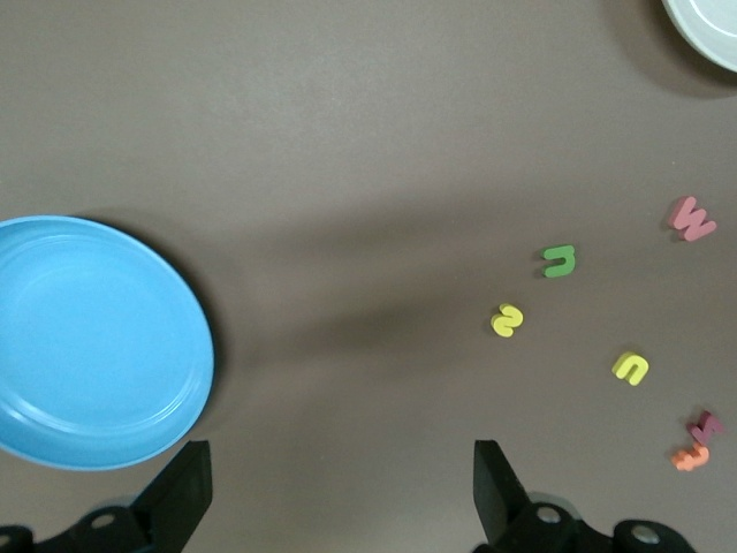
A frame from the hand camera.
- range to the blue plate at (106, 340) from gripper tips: 10.1 in
